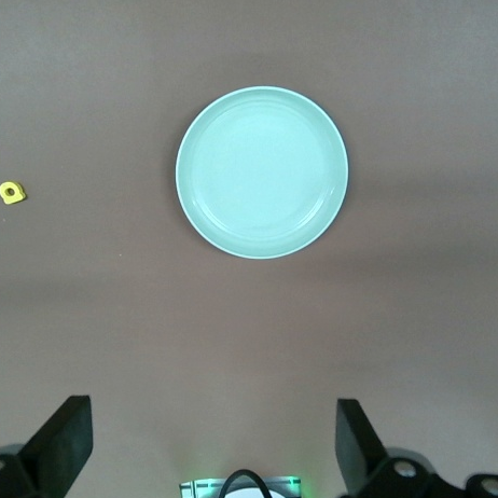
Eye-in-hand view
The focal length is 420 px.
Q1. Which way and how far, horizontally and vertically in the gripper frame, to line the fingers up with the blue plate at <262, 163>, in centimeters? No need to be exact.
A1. Move 3 centimeters to the right and 13 centimeters up.

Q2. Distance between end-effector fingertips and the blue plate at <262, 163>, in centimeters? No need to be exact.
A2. Close to 37 centimeters.

